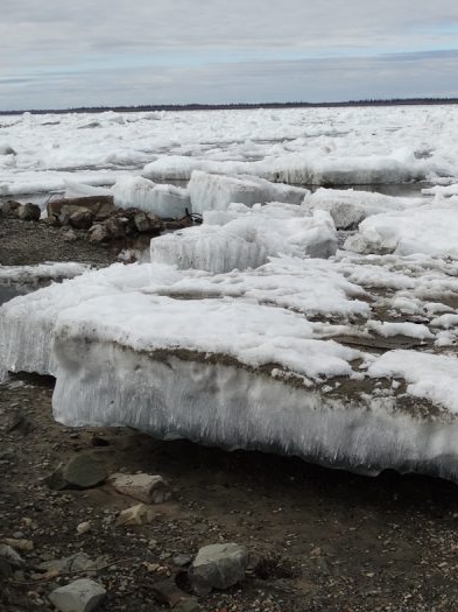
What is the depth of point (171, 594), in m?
3.229
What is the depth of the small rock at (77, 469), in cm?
415.2
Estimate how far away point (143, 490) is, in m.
4.012
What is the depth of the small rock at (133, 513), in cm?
375.2
